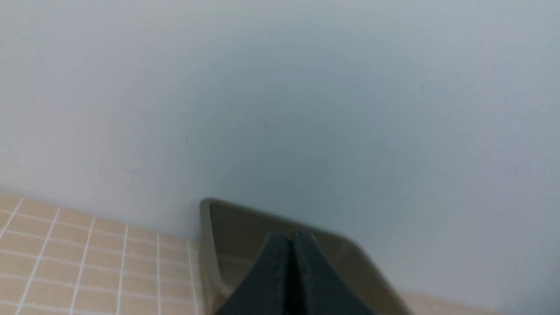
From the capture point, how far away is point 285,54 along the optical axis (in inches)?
22.11

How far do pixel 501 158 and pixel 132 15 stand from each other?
0.645 meters

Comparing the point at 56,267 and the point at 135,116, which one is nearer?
the point at 56,267

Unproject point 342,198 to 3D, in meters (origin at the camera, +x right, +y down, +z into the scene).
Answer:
(0.105, 0.062, 0.680)

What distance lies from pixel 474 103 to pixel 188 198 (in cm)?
49.1

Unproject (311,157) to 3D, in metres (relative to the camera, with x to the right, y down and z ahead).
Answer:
(0.048, -0.009, 0.635)

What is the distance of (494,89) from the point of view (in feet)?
2.141

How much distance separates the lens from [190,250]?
642mm

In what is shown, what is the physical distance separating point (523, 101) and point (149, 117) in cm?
60.8

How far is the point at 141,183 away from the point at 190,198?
75 mm

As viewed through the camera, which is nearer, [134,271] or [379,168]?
[134,271]

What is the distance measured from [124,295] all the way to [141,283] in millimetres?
34

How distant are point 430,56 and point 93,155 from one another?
519mm

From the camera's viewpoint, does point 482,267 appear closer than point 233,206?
No

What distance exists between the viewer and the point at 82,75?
517mm

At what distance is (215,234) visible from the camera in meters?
0.620

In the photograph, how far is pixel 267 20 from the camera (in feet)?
1.769

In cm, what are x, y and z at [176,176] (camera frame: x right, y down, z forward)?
(-16.0, 2.1, 60.0)

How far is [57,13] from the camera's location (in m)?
0.484

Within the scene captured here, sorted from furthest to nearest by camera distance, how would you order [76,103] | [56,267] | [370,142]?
[370,142] > [76,103] > [56,267]

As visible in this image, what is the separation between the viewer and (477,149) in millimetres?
696

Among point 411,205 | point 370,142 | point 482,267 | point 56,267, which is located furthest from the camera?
point 482,267

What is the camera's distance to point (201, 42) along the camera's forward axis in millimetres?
532
